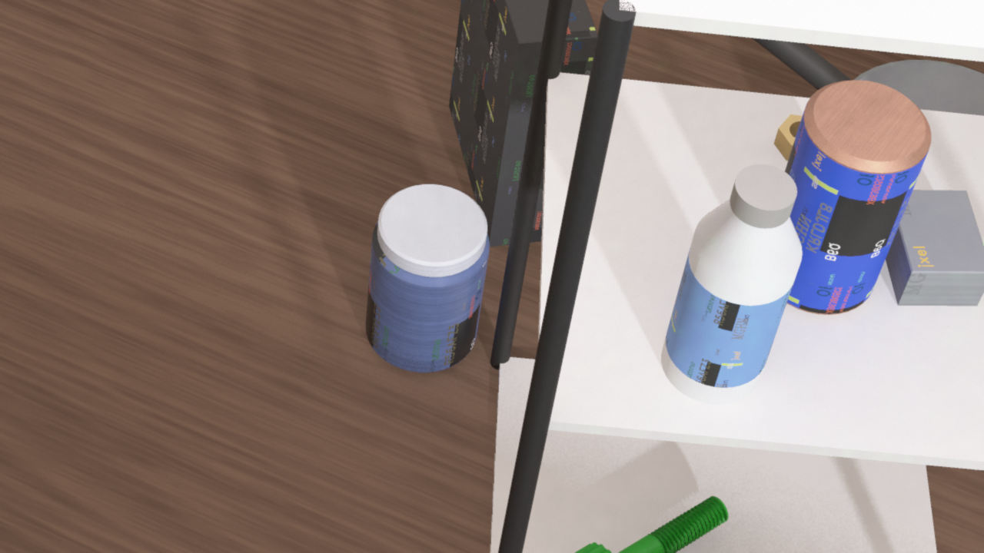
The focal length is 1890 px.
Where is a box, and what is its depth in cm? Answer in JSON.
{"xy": [937, 251], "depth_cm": 103.7}
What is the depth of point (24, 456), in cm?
127.2
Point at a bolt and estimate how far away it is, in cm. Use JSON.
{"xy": [676, 530], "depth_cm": 124.0}
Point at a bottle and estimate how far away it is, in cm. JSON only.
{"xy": [734, 289], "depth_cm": 92.2}
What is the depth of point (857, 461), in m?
1.33
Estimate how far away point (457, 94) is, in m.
1.49
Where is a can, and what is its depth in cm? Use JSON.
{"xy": [851, 189], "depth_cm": 95.8}
